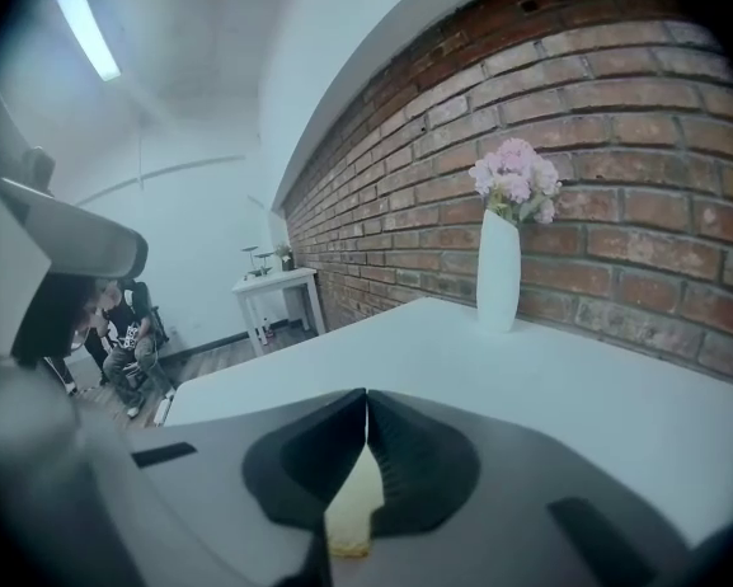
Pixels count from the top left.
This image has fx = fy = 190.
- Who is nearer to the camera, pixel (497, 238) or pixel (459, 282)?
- pixel (497, 238)
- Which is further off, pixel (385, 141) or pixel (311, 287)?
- pixel (311, 287)
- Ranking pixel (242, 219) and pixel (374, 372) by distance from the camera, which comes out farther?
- pixel (242, 219)
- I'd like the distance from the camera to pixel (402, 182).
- about 499mm
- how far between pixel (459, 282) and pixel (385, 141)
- about 476mm
